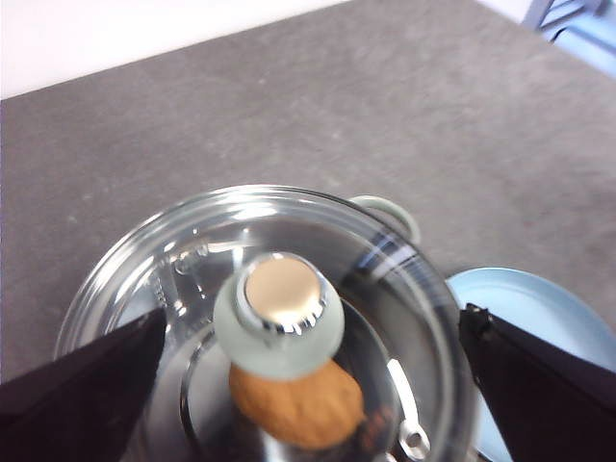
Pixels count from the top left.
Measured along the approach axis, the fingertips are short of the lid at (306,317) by 7.1 cm.
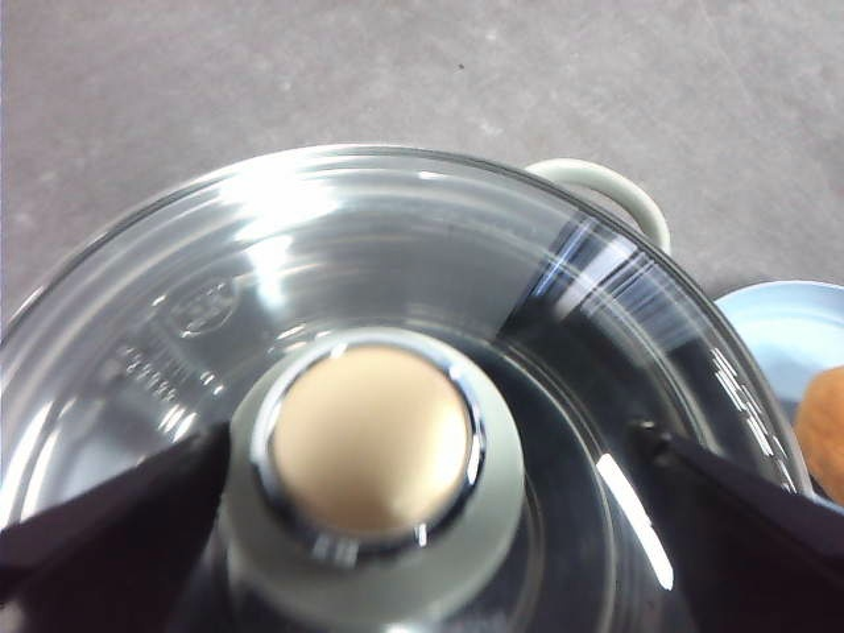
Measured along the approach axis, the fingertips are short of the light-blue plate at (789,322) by 20.7 cm.
